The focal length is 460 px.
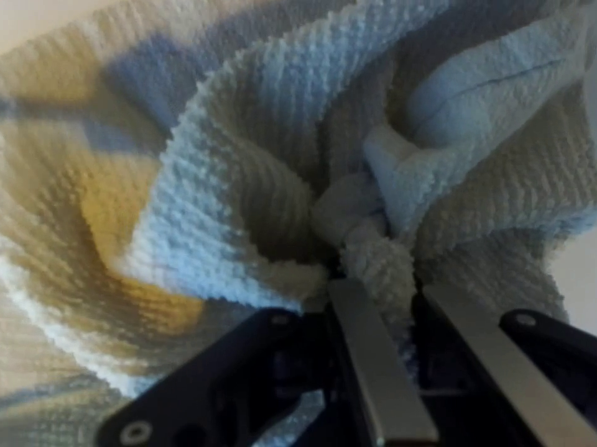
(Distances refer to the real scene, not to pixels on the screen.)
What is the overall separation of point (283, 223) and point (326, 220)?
0.044 feet

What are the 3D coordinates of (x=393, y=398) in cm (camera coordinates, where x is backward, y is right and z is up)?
(-7.7, 1.6, -3.0)

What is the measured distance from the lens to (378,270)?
12.1cm

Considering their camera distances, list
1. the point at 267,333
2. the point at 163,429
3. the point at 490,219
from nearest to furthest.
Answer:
the point at 163,429 → the point at 267,333 → the point at 490,219

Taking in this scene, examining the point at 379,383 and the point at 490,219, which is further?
the point at 490,219

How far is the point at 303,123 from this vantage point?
14.1 cm

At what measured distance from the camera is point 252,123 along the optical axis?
0.137 metres

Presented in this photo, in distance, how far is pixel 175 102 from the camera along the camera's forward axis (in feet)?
0.497

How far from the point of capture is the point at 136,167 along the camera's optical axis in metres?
0.149

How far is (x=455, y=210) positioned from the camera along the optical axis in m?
0.131

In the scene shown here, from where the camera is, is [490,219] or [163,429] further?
[490,219]

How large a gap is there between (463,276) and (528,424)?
69mm

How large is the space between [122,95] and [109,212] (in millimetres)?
39

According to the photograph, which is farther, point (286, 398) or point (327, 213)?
point (327, 213)

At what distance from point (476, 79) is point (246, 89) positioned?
0.209ft

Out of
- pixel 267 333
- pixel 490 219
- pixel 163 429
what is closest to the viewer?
pixel 163 429

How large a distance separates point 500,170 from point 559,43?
35mm

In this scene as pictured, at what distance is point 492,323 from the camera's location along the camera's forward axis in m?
0.100

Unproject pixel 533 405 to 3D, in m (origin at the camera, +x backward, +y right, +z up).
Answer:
(-0.075, 0.038, -0.030)

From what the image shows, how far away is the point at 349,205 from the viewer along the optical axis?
136 millimetres

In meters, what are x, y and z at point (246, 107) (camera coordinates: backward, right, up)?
(-0.135, -0.015, 0.034)

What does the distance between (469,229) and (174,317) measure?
9.3cm

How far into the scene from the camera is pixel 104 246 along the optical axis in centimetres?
14.6
